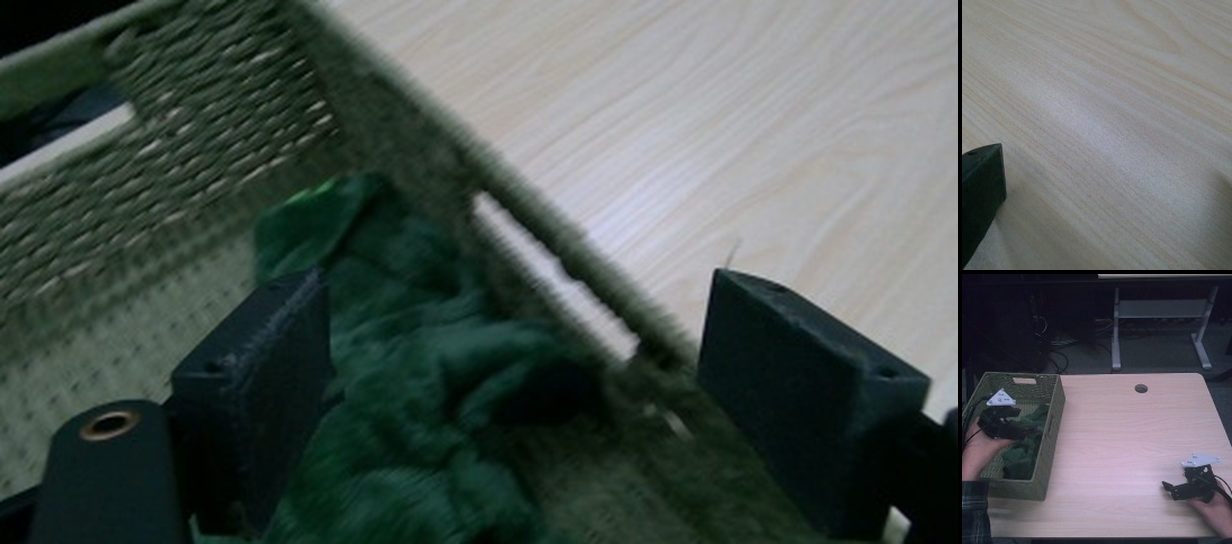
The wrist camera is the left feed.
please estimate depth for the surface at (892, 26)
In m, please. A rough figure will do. 0.37m
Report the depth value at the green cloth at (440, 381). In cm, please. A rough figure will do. 18cm
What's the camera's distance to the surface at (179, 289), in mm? 284mm
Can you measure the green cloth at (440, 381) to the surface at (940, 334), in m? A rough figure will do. 0.24m
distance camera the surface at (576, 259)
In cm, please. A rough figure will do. 16cm
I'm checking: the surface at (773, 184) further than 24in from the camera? No
